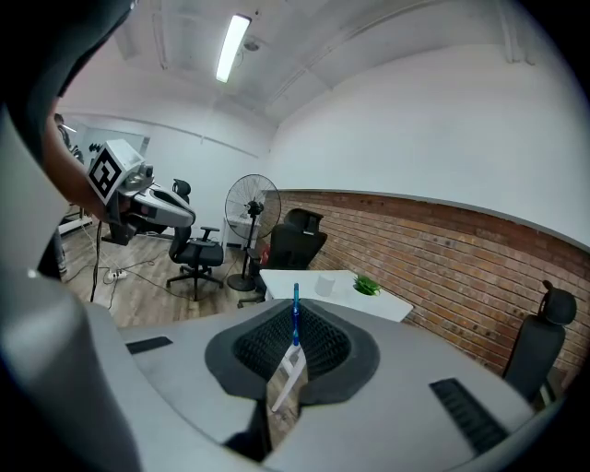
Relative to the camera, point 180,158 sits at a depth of 1.94 m.
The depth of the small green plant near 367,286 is 0.57 m.
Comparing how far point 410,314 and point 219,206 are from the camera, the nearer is point 410,314.
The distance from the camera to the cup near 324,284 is 0.66 m.
